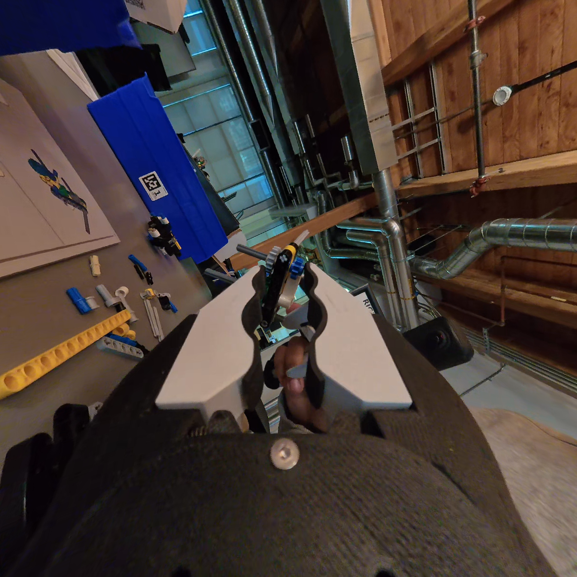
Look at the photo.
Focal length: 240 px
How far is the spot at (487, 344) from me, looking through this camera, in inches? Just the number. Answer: 99.6
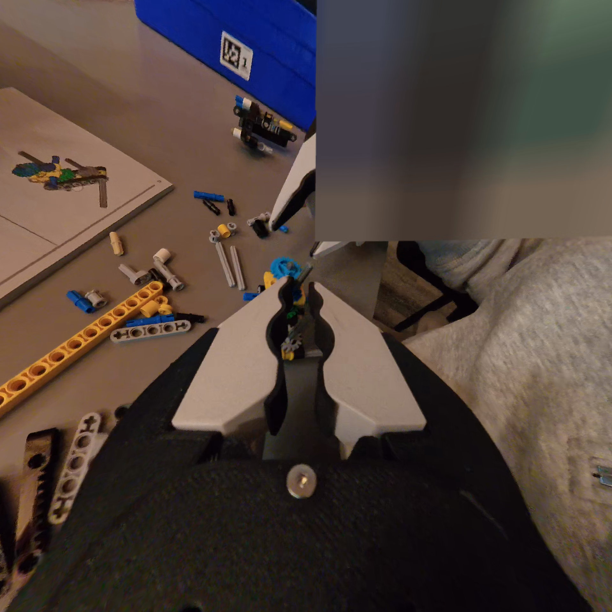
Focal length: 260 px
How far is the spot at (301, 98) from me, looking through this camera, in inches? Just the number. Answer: 12.8
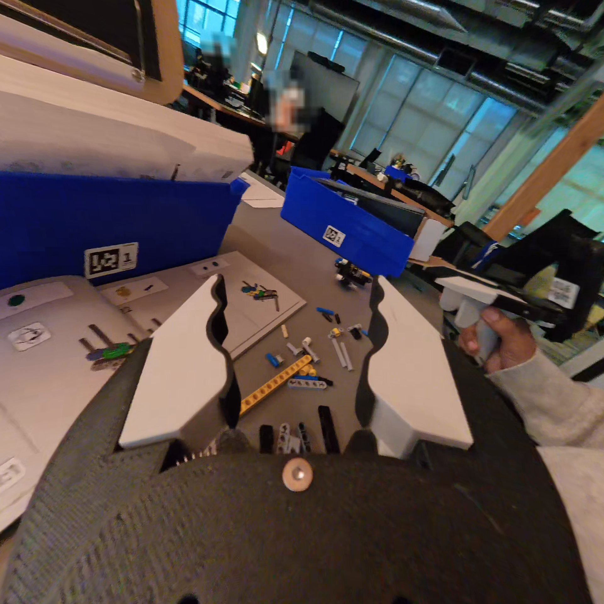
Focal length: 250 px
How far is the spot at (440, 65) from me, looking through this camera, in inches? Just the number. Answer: 180.3
